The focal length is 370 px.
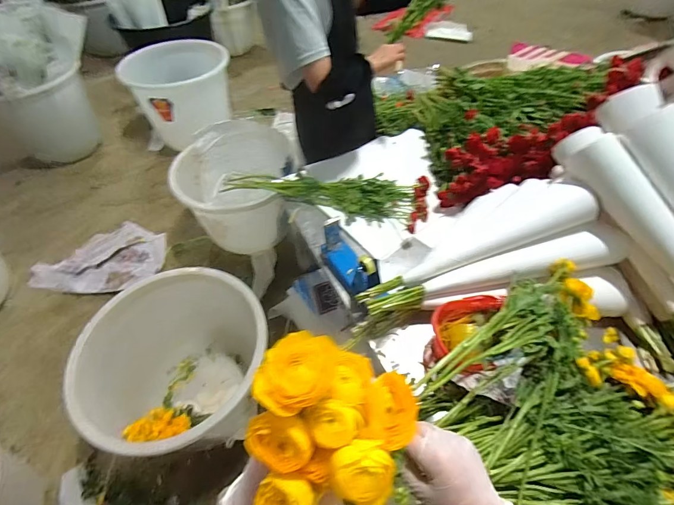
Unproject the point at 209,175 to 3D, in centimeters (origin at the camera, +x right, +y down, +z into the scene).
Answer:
(-66.0, -39.9, 190.3)

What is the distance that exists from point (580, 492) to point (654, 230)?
1.576 feet

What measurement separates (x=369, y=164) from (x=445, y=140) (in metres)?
0.23

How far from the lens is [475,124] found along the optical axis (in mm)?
998

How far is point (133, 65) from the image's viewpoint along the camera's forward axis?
217.6 centimetres

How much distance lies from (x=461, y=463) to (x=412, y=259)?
56.0 centimetres

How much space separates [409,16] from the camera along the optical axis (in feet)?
3.68

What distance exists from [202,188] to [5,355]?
116.0 cm

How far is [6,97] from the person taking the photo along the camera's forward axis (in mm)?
1982

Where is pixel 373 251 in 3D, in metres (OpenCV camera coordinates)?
(0.094, -0.004, 0.941)

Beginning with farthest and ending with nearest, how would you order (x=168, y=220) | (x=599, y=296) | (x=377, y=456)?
(x=168, y=220)
(x=599, y=296)
(x=377, y=456)

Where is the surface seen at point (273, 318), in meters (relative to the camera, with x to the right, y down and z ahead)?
(-0.299, 0.311, 1.725)

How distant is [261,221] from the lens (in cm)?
174.6

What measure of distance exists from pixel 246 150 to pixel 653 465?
184.4 centimetres

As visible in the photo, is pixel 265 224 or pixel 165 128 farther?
pixel 165 128

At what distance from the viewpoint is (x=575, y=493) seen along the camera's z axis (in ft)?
1.79

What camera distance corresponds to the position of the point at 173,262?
1.92m

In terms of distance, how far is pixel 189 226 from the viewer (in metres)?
2.10

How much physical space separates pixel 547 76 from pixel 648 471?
3.308ft

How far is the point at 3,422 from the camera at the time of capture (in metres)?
1.40

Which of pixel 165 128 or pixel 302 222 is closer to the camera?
pixel 302 222

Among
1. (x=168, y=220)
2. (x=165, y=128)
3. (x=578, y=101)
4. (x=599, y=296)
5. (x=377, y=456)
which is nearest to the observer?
(x=377, y=456)

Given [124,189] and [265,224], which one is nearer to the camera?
[265,224]
